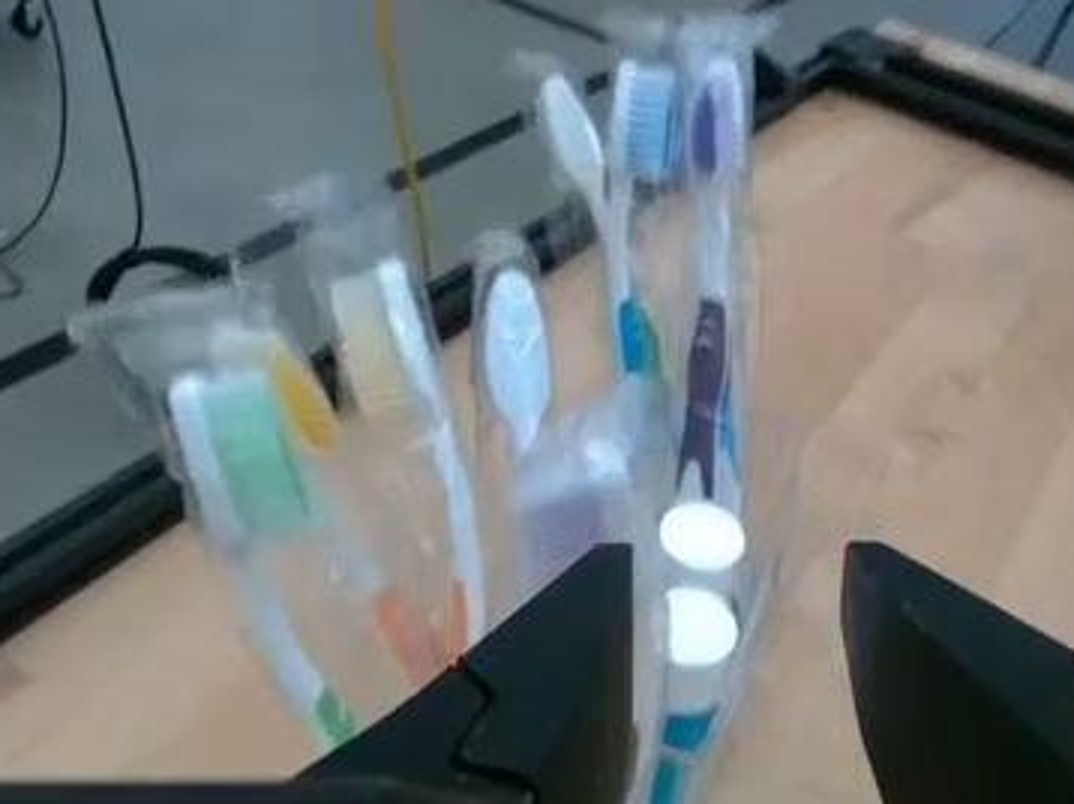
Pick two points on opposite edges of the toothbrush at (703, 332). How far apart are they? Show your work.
Actual size ≈ 12.6 cm
Opposite edges: (703, 67), (703, 571)
Size in pixels = 571 - 67 = 504 px
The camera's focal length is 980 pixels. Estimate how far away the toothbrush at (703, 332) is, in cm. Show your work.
Depth = focal length * actual size / size in pixels = 980 * 12.6 / 504 = 24.5 cm
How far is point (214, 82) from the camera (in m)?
2.386
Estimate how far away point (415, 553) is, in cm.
20.8
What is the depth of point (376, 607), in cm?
20.0
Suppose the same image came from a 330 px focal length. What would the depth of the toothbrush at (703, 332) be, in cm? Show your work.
Depth = focal length * actual size / size in pixels = 330 * 12.6 / 504 = 8.2 cm
